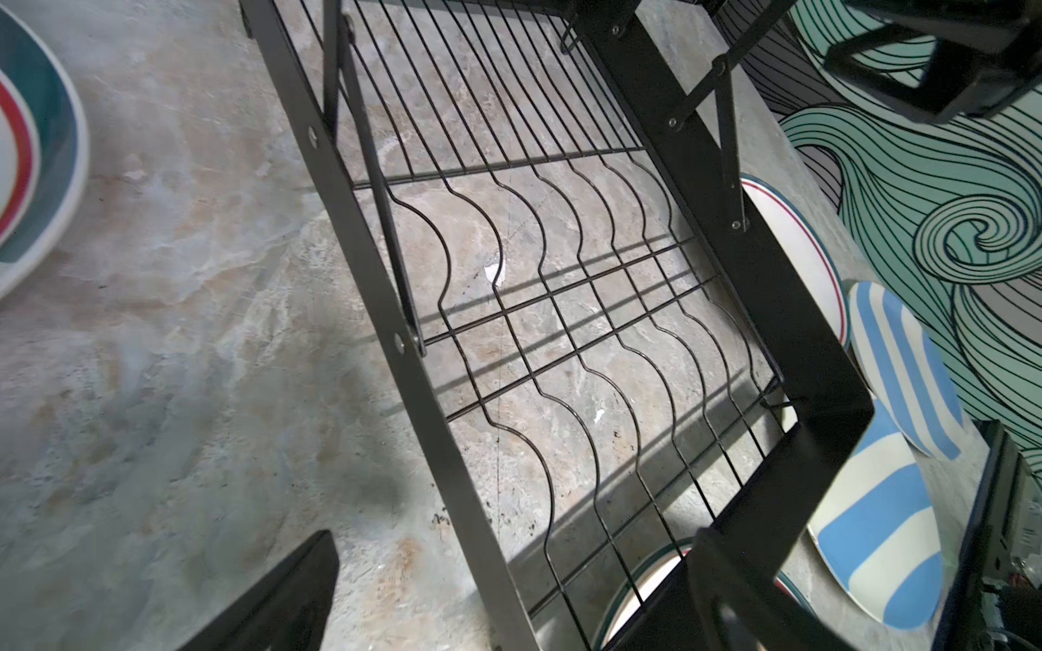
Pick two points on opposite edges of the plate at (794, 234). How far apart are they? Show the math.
Actual span ≈ 16.9 cm
Opposite edges: (759, 179), (848, 321)
Span in the image = √((848 − 759)² + (321 − 179)²) = 168 px
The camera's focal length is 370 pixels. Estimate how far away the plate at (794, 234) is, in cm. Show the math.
Depth = focal length × actual span / span in the image = 370 × 16.9 / 168 = 37.2 cm
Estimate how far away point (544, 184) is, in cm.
27.1
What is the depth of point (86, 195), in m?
0.164
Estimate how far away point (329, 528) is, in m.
0.160
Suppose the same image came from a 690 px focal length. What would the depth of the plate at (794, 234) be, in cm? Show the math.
Depth = focal length × actual span / span in the image = 690 × 16.9 / 168 = 69.4 cm
